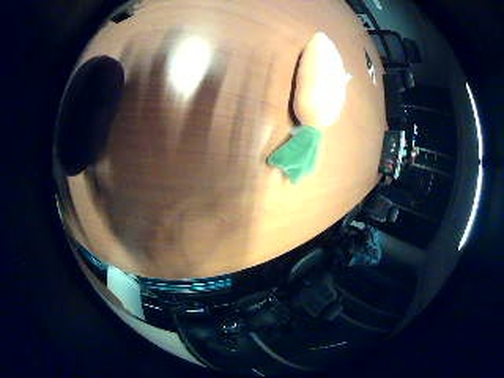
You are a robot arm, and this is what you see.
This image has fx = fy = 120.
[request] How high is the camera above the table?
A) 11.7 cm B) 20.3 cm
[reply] A
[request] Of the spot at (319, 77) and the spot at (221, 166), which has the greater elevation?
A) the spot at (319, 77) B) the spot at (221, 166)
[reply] A
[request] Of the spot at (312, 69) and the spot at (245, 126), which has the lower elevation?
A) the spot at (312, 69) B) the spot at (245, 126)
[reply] B
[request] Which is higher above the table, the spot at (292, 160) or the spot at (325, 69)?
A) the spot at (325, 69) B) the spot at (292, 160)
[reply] A
